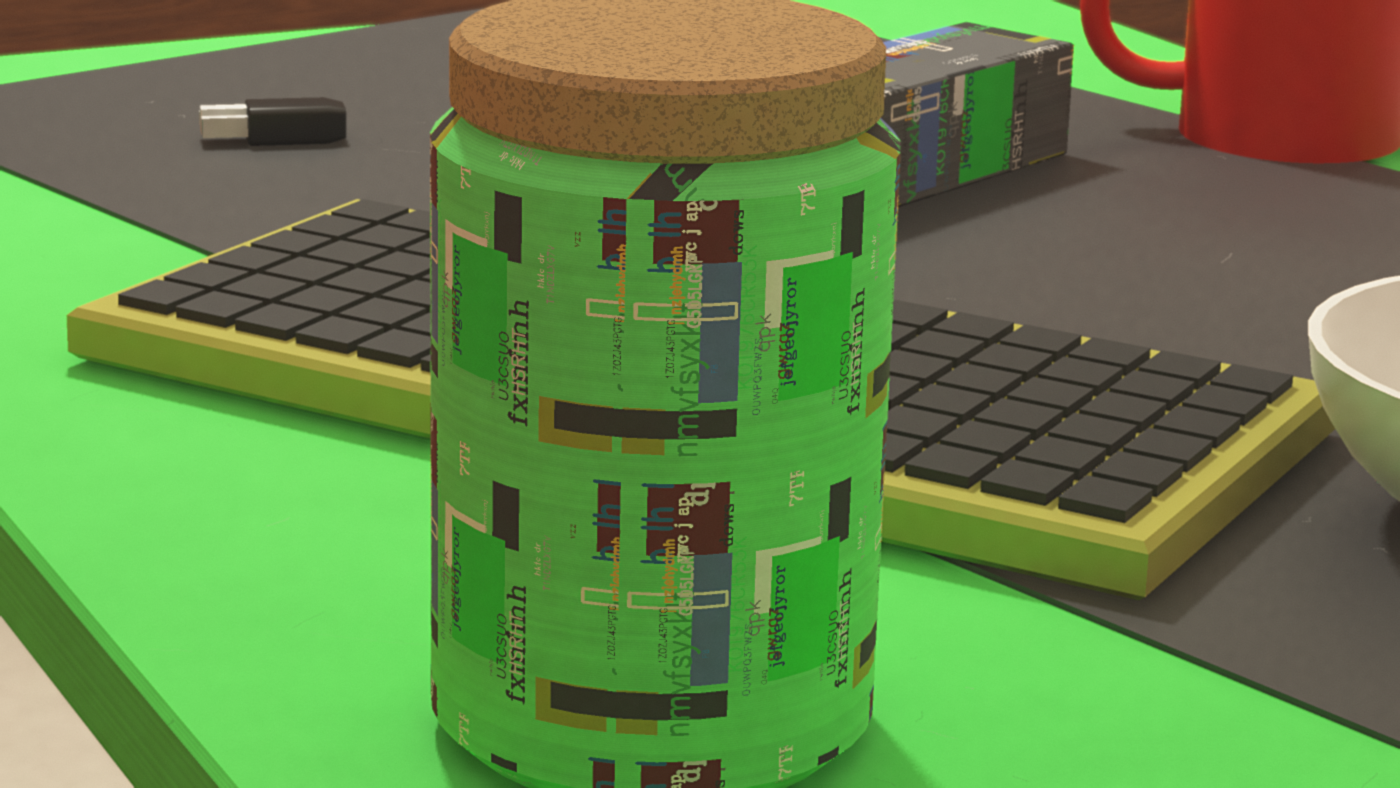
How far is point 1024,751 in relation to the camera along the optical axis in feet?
2.033

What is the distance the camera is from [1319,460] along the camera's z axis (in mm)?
777

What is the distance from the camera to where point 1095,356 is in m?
0.795

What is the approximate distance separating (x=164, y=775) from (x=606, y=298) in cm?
15.2

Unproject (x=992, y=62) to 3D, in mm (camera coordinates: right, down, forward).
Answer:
(94, -106, 1006)

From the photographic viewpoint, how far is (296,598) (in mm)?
682

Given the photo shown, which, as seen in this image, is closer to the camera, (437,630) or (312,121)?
(437,630)

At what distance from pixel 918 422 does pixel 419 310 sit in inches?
5.75

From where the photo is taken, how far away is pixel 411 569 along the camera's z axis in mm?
699

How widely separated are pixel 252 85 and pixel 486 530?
0.558 meters

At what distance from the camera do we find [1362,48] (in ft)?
3.406

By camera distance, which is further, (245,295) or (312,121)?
(312,121)

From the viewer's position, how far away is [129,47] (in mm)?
1166

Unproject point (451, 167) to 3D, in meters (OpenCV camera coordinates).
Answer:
(-0.045, -0.041, 0.568)

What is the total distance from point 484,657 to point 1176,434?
0.719ft

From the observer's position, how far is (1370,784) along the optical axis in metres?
0.610

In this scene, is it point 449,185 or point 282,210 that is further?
point 282,210

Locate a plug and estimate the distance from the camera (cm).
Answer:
(277,121), 102.8 cm
